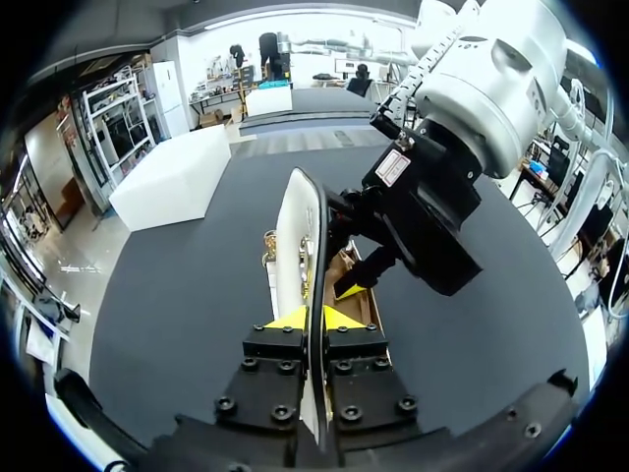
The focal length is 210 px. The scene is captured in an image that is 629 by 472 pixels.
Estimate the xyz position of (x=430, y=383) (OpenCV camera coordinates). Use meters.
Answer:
(0.177, 0.226, 0.216)

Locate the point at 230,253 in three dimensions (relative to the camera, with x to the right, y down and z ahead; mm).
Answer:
(-176, 40, 413)

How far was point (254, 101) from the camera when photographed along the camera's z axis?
1.224m

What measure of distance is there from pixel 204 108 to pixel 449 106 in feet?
19.761

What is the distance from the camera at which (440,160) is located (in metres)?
0.114

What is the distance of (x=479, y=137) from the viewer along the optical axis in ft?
0.329

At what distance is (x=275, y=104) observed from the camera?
1.260 metres

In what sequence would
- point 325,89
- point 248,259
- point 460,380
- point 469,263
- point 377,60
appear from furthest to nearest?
point 325,89
point 377,60
point 248,259
point 460,380
point 469,263

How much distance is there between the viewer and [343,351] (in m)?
0.075

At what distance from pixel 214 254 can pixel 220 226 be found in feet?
0.284

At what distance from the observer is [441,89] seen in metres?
0.099

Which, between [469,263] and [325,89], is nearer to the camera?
[469,263]

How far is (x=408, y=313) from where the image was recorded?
0.306 metres

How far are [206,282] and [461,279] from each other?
1.324 feet

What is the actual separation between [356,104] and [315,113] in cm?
44.3

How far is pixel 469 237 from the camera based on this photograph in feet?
1.346

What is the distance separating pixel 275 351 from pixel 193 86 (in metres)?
5.992

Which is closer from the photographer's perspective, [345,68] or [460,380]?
[460,380]

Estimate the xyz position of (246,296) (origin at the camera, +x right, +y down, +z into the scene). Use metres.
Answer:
(-0.120, 0.110, 0.343)

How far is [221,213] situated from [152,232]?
23.4 centimetres

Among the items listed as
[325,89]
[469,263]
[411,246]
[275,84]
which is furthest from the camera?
[325,89]

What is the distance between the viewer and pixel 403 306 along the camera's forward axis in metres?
0.316

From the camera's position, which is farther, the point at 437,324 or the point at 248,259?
the point at 248,259
